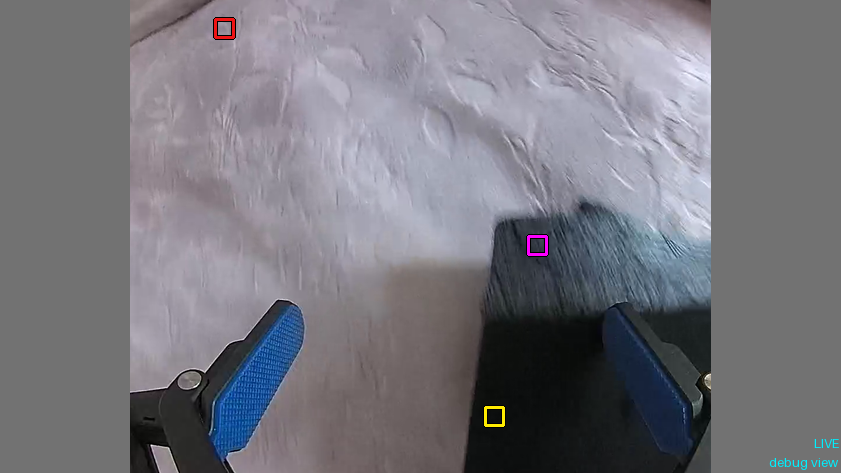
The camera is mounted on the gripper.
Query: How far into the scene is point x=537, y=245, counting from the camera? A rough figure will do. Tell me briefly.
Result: Point x=537, y=245 lies at roughly 15 cm from the camera.
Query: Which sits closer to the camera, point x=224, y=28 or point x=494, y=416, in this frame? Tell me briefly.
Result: Depth-wise, of point x=224, y=28 and point x=494, y=416, the nearer is point x=494, y=416.
